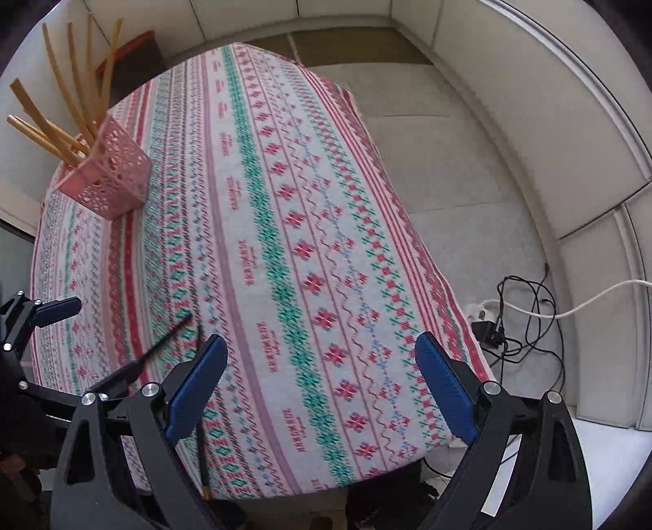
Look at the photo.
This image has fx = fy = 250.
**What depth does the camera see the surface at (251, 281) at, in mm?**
The camera is 198 millimetres from the surface at (251, 281).

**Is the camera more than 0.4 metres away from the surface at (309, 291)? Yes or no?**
no

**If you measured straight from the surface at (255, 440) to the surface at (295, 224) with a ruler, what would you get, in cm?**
About 18.4 centimetres apart.

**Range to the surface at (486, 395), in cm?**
Looks like 6.2 centimetres.

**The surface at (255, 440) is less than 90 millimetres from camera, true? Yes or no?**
no

